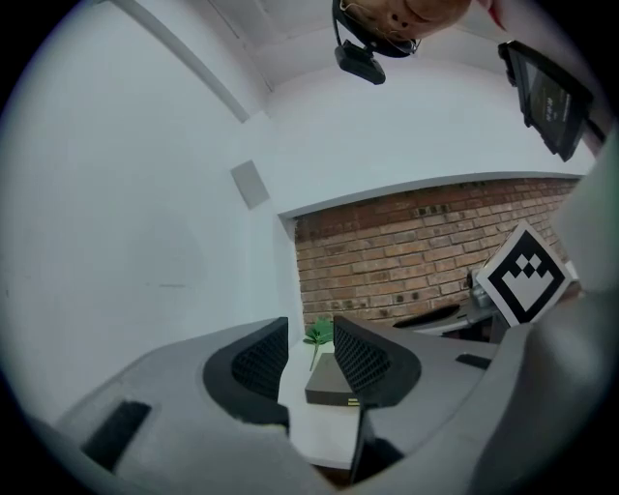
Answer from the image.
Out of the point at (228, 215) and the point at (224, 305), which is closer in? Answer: The point at (224, 305)
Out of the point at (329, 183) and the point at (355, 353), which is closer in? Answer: The point at (355, 353)
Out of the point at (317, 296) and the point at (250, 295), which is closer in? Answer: The point at (250, 295)
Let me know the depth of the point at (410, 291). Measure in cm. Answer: 60.6 centimeters
